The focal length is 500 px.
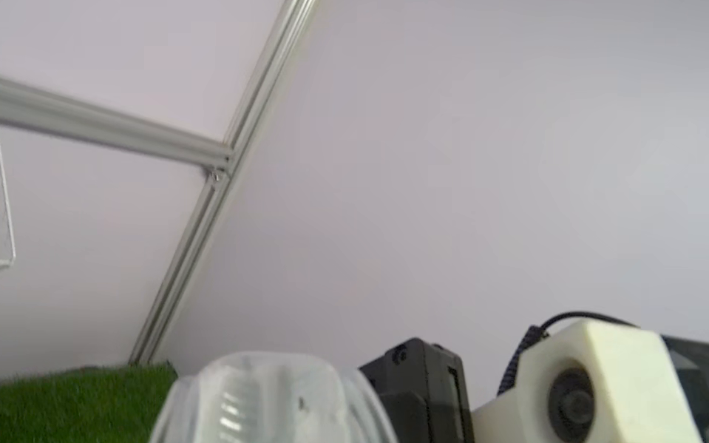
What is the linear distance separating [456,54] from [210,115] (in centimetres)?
35.2

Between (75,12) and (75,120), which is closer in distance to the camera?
(75,12)

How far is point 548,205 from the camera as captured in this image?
2.269 feet

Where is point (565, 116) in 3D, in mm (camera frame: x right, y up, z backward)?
(251, 114, -694)

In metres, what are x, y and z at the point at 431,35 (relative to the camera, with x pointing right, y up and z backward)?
(0.096, 0.232, -0.753)

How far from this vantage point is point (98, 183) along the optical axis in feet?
2.03

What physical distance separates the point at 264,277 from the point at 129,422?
11.74 inches

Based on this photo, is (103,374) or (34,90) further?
(103,374)

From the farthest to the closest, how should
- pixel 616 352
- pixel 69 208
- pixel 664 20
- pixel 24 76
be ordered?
pixel 664 20 → pixel 69 208 → pixel 24 76 → pixel 616 352

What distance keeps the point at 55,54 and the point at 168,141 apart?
19.4cm

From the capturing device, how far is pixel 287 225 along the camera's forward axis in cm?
80.3

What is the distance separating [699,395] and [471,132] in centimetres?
63.1

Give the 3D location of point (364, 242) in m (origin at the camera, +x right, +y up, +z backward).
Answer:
(0.009, -0.033, -0.761)

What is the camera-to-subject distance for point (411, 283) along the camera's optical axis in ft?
2.41

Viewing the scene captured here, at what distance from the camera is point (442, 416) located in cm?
16.8

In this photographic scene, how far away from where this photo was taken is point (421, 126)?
29.48 inches

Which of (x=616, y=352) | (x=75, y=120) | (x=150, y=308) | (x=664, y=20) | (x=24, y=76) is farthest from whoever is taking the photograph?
(x=150, y=308)

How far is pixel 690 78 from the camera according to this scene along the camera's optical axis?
2.162 ft

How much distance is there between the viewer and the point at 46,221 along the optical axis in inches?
22.46

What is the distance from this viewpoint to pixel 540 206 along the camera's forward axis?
2.274 ft

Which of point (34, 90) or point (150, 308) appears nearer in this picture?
point (34, 90)

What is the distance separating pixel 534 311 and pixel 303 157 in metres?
0.39

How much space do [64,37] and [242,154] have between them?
0.35m
